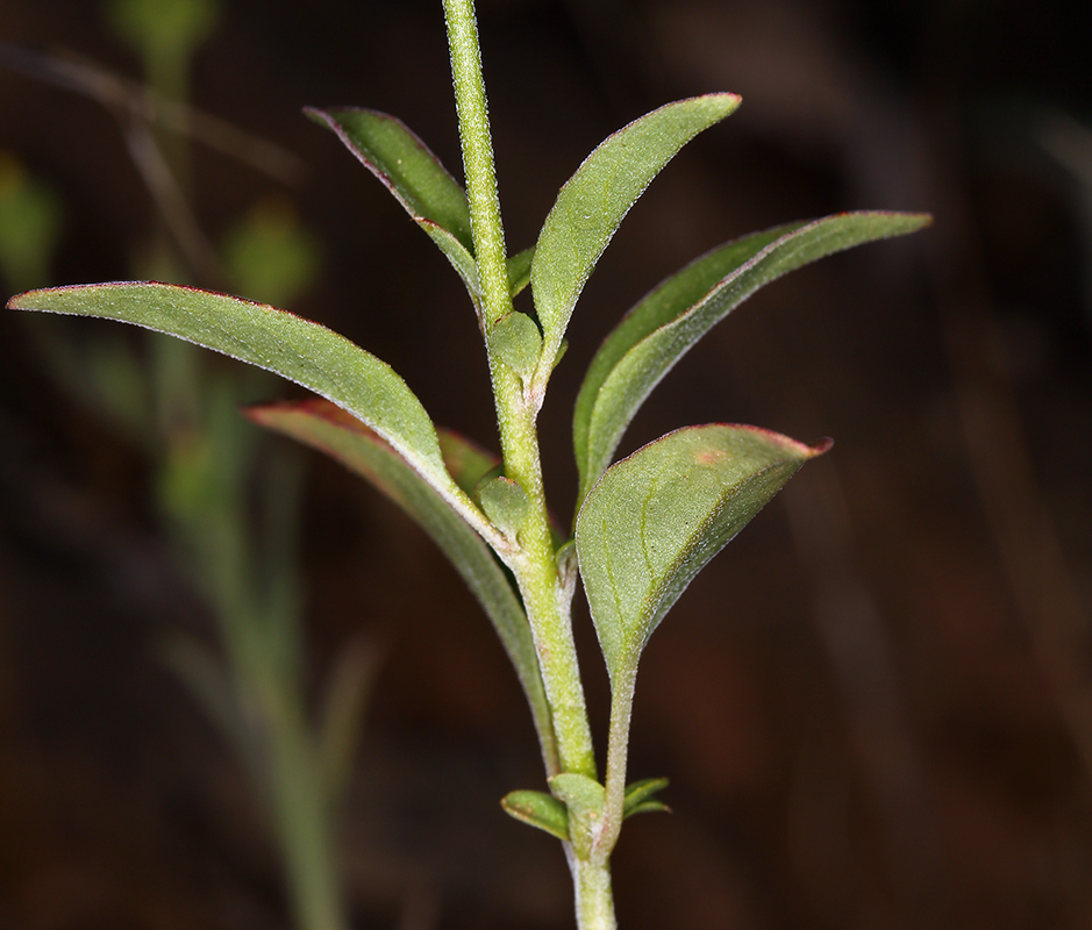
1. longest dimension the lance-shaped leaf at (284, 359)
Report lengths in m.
Roughly 0.03 m.
